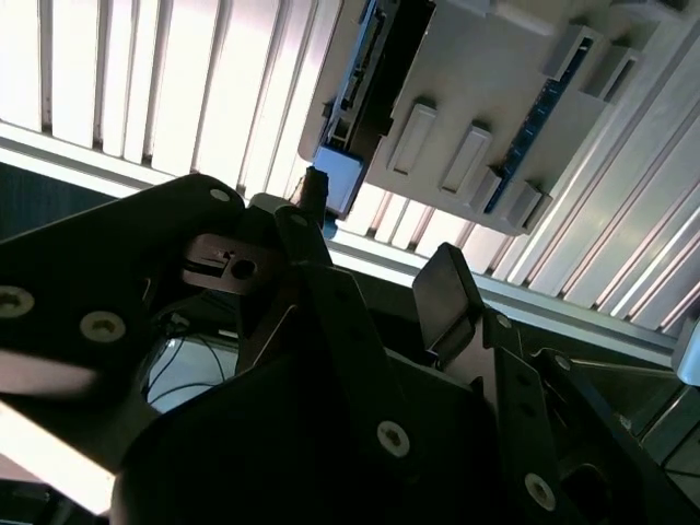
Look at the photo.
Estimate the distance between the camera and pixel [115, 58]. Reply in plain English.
Pixel [115, 58] lies at roughly 316mm from the camera.
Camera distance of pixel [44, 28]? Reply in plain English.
From the lens, pixel [44, 28] is about 306mm away.
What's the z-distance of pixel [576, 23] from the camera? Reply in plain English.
The camera depth at pixel [576, 23] is 293mm.
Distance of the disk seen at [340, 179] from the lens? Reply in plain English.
From the lens, the disk seen at [340, 179] is about 196mm away.
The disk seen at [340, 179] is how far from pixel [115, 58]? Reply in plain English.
Pixel [115, 58] and the disk seen at [340, 179] sit about 235mm from each other.
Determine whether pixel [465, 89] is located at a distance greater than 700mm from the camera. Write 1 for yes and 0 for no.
0
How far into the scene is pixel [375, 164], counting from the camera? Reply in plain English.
Pixel [375, 164] lies at roughly 345mm from the camera.
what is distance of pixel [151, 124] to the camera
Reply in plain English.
Along the camera's viewing axis, pixel [151, 124] is 343mm out.
